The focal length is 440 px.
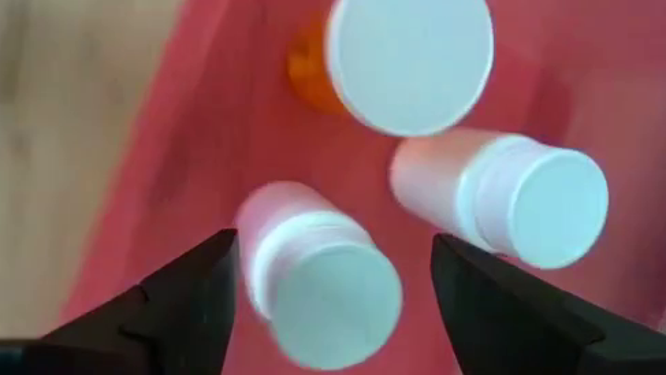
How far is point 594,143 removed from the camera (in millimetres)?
224

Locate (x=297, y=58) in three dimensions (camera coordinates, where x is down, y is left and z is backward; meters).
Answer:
(-0.048, 0.014, -0.164)

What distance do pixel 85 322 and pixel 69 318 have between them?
126mm

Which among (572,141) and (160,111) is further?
(572,141)

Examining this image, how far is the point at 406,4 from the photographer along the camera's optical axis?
112 millimetres

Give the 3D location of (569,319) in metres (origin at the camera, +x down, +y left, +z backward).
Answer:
(0.020, -0.035, -0.068)

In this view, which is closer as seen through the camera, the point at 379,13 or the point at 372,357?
the point at 379,13

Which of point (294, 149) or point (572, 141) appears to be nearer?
point (294, 149)

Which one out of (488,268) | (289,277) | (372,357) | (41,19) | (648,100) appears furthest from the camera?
(648,100)

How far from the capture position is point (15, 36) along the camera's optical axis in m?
0.140

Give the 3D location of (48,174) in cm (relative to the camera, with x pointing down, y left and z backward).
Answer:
(-0.5, 10.2, -15.1)

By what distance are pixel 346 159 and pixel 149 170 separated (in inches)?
3.09

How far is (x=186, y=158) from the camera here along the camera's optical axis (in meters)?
0.166

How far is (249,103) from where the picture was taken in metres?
0.169

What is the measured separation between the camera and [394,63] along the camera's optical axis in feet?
0.371

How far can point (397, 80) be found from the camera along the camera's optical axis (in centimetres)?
11.4

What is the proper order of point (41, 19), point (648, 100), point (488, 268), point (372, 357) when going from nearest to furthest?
point (488, 268) → point (41, 19) → point (372, 357) → point (648, 100)

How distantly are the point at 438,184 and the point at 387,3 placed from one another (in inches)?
2.64

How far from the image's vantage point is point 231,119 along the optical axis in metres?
0.168

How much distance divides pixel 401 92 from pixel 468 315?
56mm

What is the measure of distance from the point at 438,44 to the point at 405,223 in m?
0.100

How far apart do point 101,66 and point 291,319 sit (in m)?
0.111

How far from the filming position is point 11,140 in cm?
14.5
